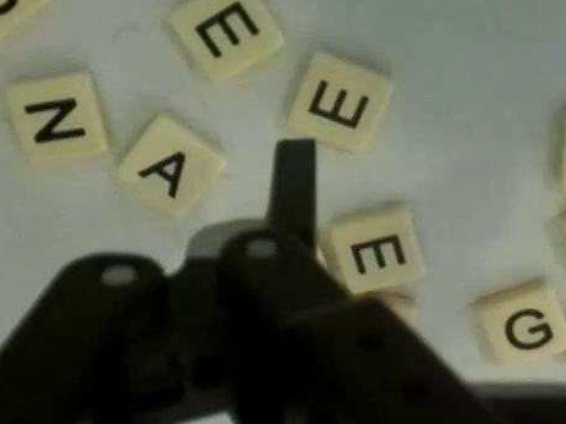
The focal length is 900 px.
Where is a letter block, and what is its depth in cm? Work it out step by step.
Position in the image: (520, 318)
Edges: (484, 337), (562, 313)
Span in pixels = √((562 - 484)² + (337 - 313)²) = 82 px
Real span ≈ 1.9 cm
Distance from the camera = focal length · real span / span in pixels = 900 · 1.9 / 82 = 20.9 cm
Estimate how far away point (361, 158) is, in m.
0.200
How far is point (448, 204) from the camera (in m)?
0.204
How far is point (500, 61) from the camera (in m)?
0.191
